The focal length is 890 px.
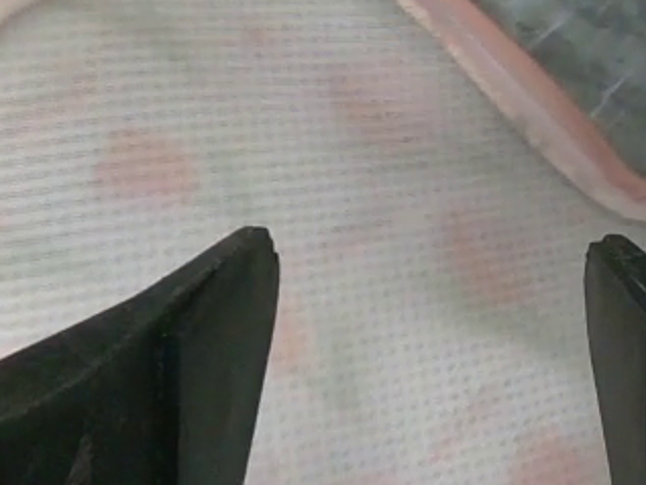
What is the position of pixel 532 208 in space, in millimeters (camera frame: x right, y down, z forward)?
(56, -9, 229)

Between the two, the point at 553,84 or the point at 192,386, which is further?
the point at 553,84

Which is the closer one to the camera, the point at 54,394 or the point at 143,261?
the point at 54,394

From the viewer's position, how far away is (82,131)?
0.21m

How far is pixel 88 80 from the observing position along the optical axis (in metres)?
0.21

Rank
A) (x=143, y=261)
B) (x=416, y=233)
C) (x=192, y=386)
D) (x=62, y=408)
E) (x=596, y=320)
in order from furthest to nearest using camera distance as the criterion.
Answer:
(x=416, y=233)
(x=143, y=261)
(x=596, y=320)
(x=192, y=386)
(x=62, y=408)

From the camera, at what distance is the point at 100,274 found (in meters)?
0.20

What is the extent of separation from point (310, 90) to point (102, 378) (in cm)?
14.3

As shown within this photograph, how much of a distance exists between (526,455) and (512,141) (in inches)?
3.07

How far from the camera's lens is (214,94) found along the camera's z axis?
219mm

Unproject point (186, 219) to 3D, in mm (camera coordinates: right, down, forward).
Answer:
(-30, -6, 211)

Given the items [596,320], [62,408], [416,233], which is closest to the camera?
[62,408]

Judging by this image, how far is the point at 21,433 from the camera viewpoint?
0.238ft

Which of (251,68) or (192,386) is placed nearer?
(192,386)

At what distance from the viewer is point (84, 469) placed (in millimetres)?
81

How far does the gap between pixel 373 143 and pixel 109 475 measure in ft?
0.49

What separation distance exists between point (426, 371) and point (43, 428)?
0.513 feet

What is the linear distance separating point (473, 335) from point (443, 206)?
0.03m

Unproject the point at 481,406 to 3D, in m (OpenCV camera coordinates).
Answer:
(0.040, 0.040, 0.221)

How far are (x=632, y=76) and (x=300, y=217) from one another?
0.314ft

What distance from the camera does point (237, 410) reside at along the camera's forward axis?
0.425 feet

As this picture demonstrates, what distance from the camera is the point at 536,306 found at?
234 mm

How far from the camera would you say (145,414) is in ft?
0.31
